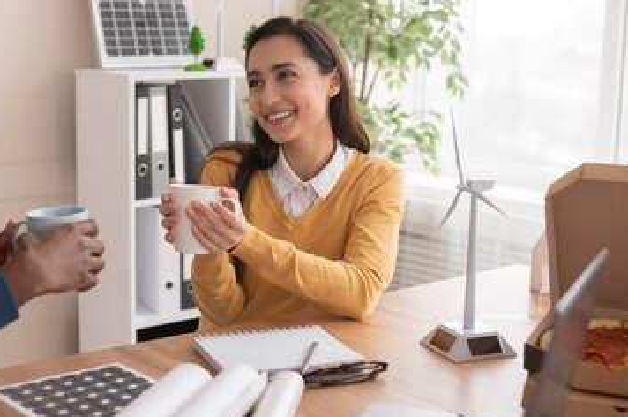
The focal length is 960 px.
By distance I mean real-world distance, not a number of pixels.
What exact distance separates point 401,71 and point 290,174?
5.51 ft

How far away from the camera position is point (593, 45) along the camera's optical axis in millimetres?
3512

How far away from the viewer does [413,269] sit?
13.2ft

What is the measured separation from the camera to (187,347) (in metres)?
1.57

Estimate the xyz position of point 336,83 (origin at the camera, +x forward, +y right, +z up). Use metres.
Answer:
(2.22, 0.05, 0.29)

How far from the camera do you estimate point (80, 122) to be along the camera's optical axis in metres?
3.11

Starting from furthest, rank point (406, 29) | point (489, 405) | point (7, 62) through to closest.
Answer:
point (406, 29) → point (7, 62) → point (489, 405)

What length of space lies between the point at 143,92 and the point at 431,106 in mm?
1511

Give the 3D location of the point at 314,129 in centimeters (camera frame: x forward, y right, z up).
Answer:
(220, 0, 18)

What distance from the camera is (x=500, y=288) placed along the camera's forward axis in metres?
2.13

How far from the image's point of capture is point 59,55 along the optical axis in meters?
3.13

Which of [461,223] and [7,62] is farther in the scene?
[461,223]

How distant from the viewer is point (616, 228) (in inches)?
57.7

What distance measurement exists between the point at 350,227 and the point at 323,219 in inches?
2.3

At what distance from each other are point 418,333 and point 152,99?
1537mm

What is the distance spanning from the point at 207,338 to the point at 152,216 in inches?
64.9

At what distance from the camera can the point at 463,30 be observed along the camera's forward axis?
366cm

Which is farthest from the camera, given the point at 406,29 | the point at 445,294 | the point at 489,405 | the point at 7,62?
the point at 406,29

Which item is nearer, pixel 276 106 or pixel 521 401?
pixel 521 401

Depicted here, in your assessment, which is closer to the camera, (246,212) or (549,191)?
(549,191)

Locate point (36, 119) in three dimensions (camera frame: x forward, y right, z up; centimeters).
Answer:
(311, -92, 29)

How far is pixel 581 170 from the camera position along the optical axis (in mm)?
1444

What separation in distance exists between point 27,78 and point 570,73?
192 centimetres
